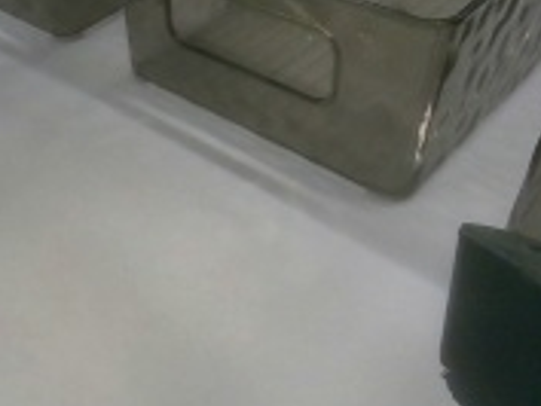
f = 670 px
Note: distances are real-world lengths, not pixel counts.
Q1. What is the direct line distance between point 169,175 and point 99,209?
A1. Around 3.4 centimeters.

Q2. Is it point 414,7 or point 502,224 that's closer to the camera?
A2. Point 502,224 sits closer.

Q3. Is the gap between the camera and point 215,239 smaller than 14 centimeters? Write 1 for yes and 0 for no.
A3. 0

